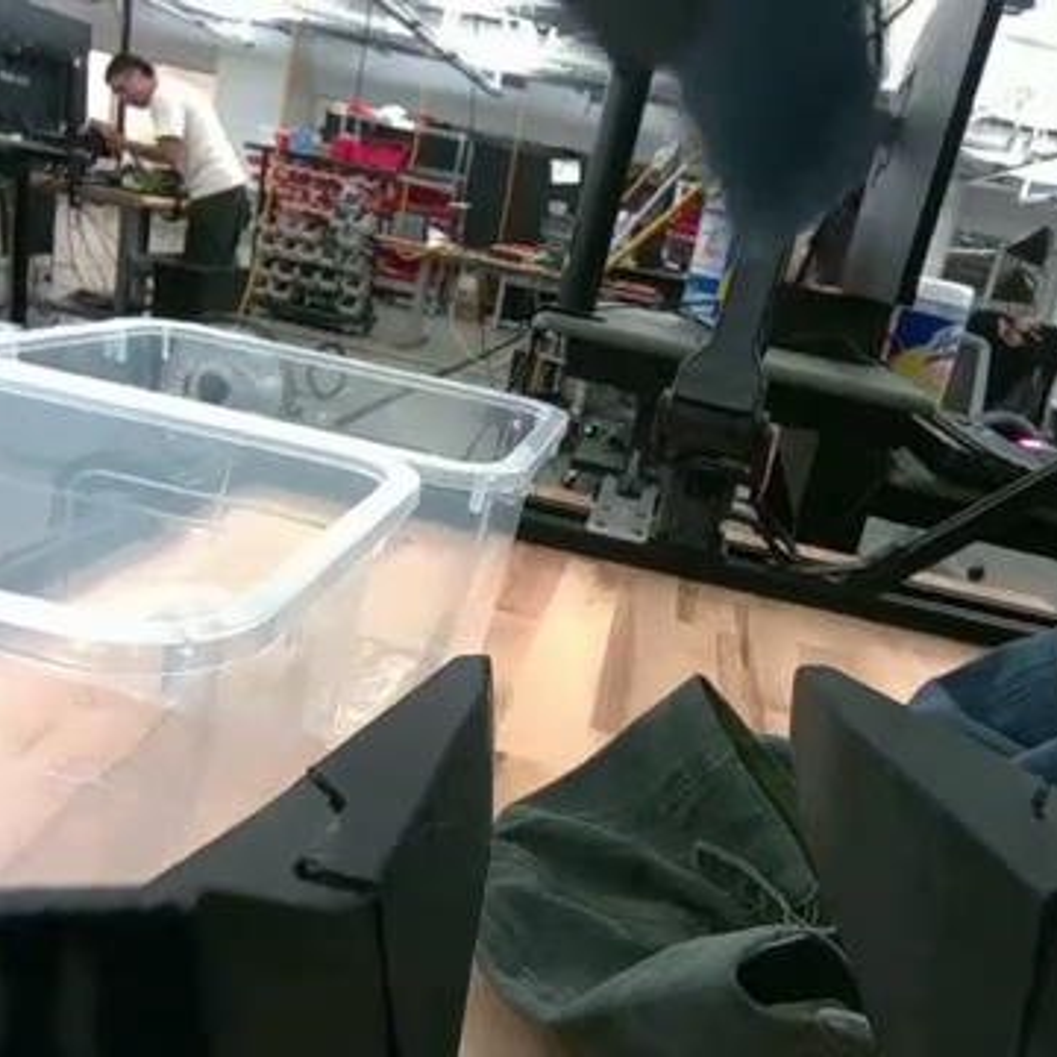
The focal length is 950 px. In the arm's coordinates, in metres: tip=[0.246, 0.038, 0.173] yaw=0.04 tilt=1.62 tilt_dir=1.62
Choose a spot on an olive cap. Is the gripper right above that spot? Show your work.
Olive cap: pixel (650, 885)
Spot straight below the gripper: below the image
Error right in the image ≈ 0.056 m
Error up in the image ≈ 0.214 m
Image right, in the arm's axes = (cos(yaw), sin(yaw)) = (cos(0.04), sin(0.04)) = (0.999, 0.040)
Image up, in the arm's axes = (-sin(yaw), cos(yaw)) = (-0.040, 0.999)
Move = error right × image right + error up × image up = 0.056 × (0.999, 0.040) + 0.214 × (-0.040, 0.999) = (0.047, 0.216) m
New position = tip + move = (0.246, 0.038) + (0.047, 0.216) = (0.293, 0.254) m
Length of the move = √(0.047² + 0.216²) = 0.221 m
Lined up (within 0.02 m)? 0.221 ≥ 0.02, so no
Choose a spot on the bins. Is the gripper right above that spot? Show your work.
Bins: pixel (66, 559)
Spot straight below the gripper: below the image
Error right in the image ≈ -0.228 m
Error up in the image ≈ 0.326 m
Image right, in the arm's axes = (cos(yaw), sin(yaw)) = (cos(0.04), sin(0.04)) = (0.999, 0.040)
Image up, in the arm's axes = (-sin(yaw), cos(yaw)) = (-0.040, 0.999)
Move = error right × image right + error up × image up = -0.228 × (0.999, 0.040) + 0.326 × (-0.040, 0.999) = (-0.241, 0.317) m
New position = tip + move = (0.246, 0.038) + (-0.241, 0.317) = (0.005, 0.355) m
Length of the move = √((-0.241)² + 0.317²) = 0.398 m
Lined up (within 0.02 m)? 0.398 ≥ 0.02, so no
